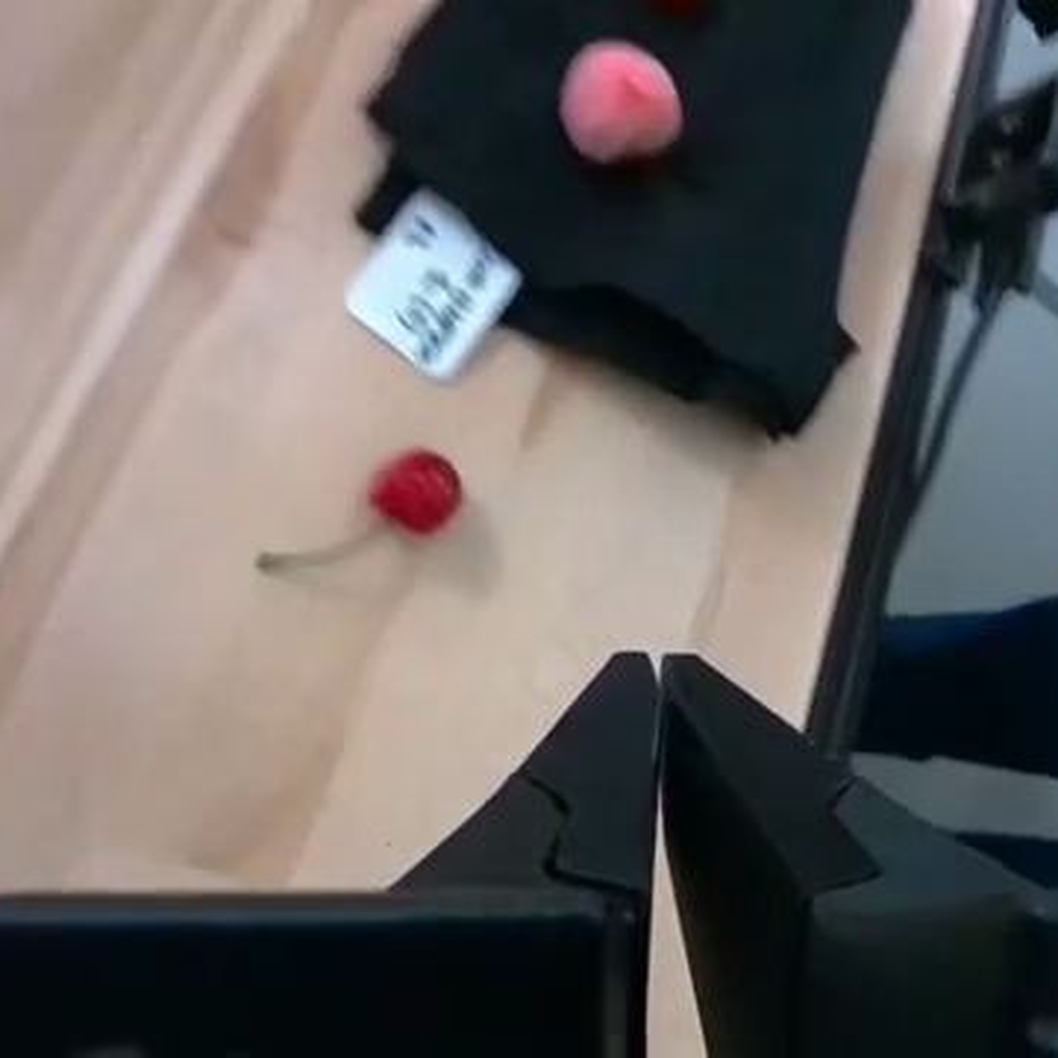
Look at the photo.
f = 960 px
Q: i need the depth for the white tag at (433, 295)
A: 0.269 m
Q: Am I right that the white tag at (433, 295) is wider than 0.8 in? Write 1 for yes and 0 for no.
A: 1
